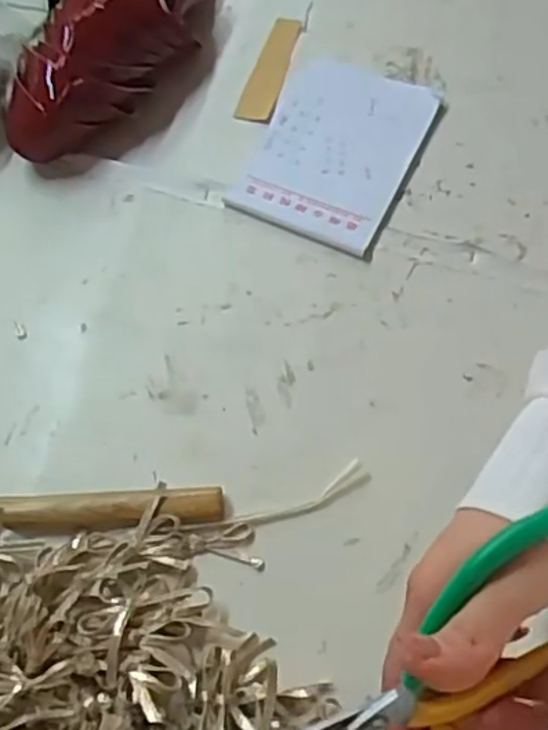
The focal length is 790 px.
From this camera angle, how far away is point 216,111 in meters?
0.815

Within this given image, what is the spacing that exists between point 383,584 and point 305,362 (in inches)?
7.77

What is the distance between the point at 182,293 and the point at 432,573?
1.467 feet

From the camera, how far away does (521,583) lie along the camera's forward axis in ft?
0.938

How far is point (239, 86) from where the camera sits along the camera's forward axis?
853 millimetres

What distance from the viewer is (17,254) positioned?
736mm

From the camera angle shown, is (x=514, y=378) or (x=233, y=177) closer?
(x=514, y=378)

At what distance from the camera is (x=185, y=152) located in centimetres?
78.7

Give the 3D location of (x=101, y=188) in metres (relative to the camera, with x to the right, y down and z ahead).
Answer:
(-0.166, -0.171, 0.776)

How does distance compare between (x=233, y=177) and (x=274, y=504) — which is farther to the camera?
(x=233, y=177)

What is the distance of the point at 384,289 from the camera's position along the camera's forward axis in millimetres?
709

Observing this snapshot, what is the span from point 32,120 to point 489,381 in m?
0.472

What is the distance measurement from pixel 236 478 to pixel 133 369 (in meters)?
0.134

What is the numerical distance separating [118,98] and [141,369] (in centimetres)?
26.9

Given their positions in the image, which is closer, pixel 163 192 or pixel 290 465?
pixel 290 465

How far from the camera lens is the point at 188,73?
83.4 centimetres

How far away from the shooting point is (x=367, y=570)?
23.43 inches

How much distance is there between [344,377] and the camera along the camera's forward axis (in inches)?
26.55

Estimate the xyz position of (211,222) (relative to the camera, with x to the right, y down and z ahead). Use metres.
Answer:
(-0.058, -0.134, 0.750)

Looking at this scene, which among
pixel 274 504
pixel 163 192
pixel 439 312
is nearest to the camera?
pixel 274 504

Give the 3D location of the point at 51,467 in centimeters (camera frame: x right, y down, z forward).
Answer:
(-17.6, 8.1, 63.7)

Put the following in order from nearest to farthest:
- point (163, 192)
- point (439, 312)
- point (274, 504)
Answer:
point (274, 504) → point (439, 312) → point (163, 192)

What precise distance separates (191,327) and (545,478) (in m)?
0.438
